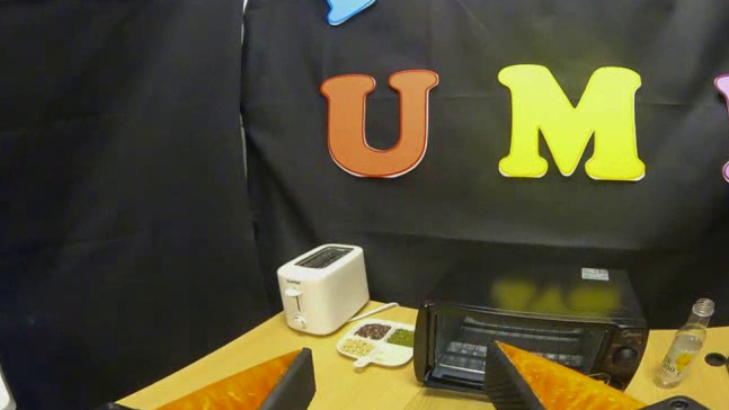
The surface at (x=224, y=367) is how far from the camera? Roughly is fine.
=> About 0.54 m.
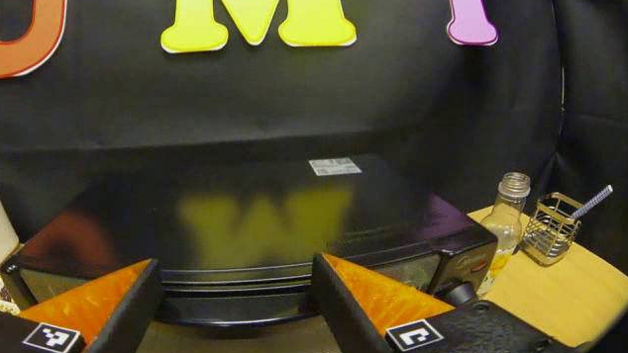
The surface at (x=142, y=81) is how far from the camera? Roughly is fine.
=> About 0.40 m.
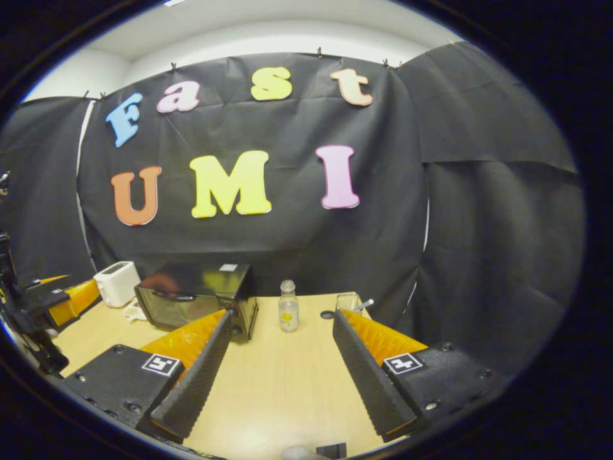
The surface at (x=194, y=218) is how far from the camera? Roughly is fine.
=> About 0.80 m.
